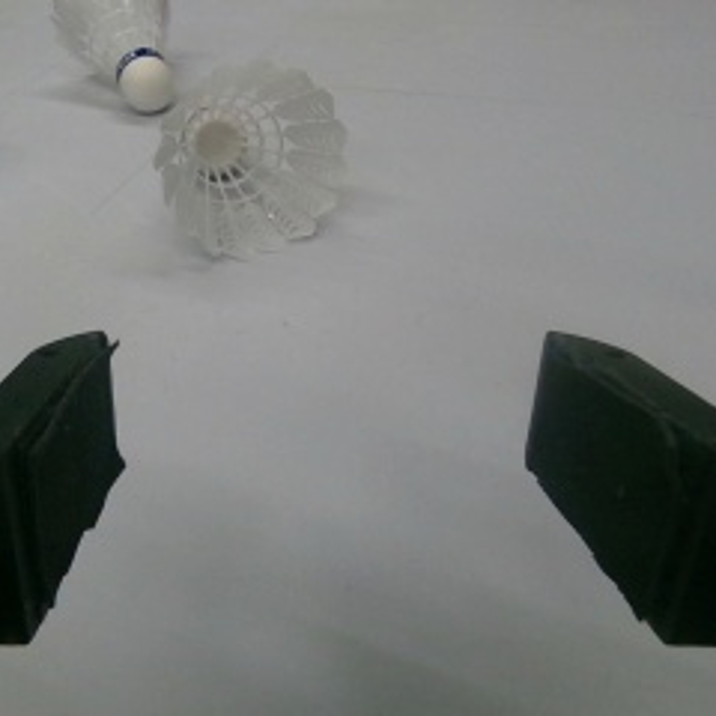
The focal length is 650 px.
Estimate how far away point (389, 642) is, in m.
0.126
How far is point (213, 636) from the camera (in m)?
0.130
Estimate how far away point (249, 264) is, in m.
0.222
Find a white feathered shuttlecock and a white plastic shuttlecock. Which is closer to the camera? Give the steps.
White feathered shuttlecock: at (252, 165), depth ≈ 22.7 cm
White plastic shuttlecock: at (111, 31), depth ≈ 31.4 cm
Depths: 22.7 < 31.4
Closer to the camera: white feathered shuttlecock
